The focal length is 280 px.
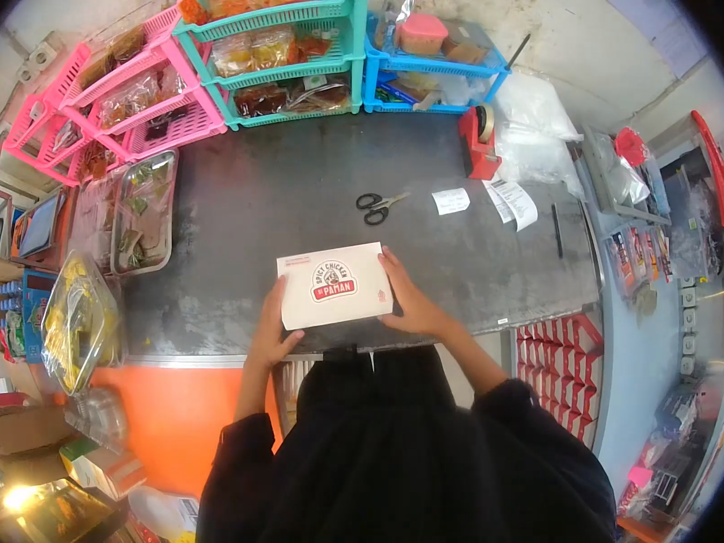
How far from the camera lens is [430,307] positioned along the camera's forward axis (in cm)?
41.5

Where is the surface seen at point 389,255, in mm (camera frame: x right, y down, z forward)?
(46, -26, 461)

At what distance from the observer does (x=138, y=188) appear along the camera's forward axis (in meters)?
0.507

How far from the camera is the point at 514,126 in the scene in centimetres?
51.8

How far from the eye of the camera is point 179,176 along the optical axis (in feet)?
1.734

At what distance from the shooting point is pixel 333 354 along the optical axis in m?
0.481

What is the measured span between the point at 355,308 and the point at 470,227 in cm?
30.5

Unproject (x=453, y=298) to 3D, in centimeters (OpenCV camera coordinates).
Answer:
(17.7, 5.2, 51.8)

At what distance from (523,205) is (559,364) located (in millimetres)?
719

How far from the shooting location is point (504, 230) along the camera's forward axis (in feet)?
1.803

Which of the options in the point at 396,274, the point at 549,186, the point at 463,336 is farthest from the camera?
the point at 549,186

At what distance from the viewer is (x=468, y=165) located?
55.1cm

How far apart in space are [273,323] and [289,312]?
0.033 m

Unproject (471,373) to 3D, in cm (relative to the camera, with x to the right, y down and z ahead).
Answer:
(16.9, 15.3, 38.1)

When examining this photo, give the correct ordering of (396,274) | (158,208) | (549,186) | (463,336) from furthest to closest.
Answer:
(549,186)
(158,208)
(396,274)
(463,336)

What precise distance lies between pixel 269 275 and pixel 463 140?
20.26 inches

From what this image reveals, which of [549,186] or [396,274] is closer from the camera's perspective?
[396,274]

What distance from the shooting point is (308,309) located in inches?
16.67

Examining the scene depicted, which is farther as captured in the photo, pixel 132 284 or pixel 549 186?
pixel 549 186

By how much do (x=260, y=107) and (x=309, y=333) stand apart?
0.521 metres

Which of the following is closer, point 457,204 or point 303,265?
point 303,265

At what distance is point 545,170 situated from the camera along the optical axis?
1.856 feet

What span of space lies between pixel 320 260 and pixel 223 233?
0.228 metres
